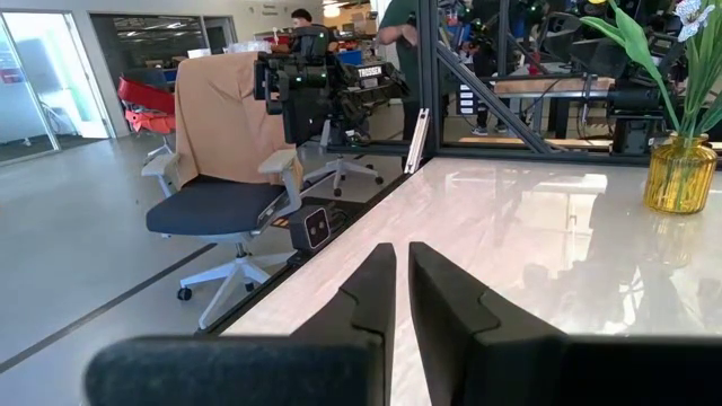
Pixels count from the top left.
1. distance from camera to the surface at (631, 281)?
0.343m
2. Guess how far the surface at (537, 148) is from the lens.
0.698m
3. Depth estimate for the surface at (213, 98), please.
1.036m
4. Which one is deeper in the image, the surface at (692, 190) or the surface at (529, 177)?
the surface at (529, 177)
